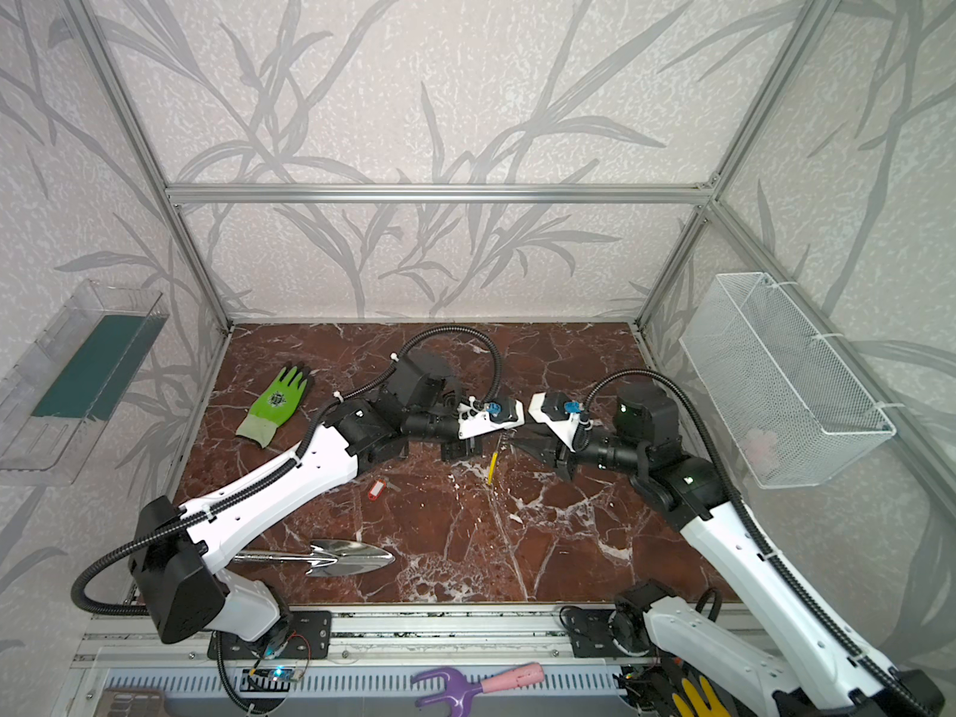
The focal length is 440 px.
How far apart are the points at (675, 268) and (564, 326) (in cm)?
30.0
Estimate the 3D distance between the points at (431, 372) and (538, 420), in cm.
17.6
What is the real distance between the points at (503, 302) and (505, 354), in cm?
16.3
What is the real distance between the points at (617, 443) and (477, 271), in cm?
67.2
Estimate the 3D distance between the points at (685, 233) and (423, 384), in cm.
87.7
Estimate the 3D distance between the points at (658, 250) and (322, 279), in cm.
86.4
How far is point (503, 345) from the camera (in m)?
1.19
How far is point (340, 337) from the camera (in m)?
1.20
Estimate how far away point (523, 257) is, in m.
1.13
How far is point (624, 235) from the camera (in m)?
1.08
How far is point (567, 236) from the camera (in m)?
1.07
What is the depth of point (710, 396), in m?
0.84
